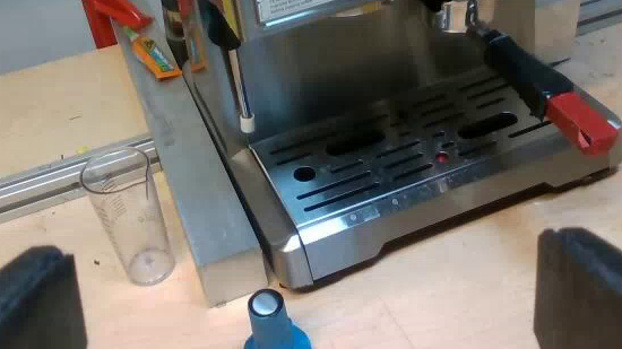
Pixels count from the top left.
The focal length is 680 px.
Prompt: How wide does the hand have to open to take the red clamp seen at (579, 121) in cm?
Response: 2.4

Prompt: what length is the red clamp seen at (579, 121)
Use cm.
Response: 4.9

